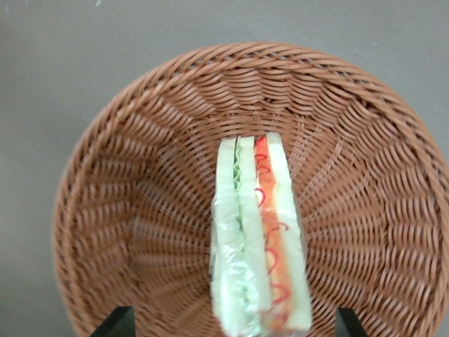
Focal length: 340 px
Say whether the basket at [400, 165] is less than 200 mm from the pincer tips. Return JSON. Answer: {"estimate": true}
How far is the sandwich at [256, 253] from me, looking through this camera in mm? Return JSON. Answer: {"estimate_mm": 194}
Where do I need to move, side to side and up and down, to be pointing at the sandwich at [256, 253] in mm? Return JSON. Count left and up as positive. Answer: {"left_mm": -9, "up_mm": 19}
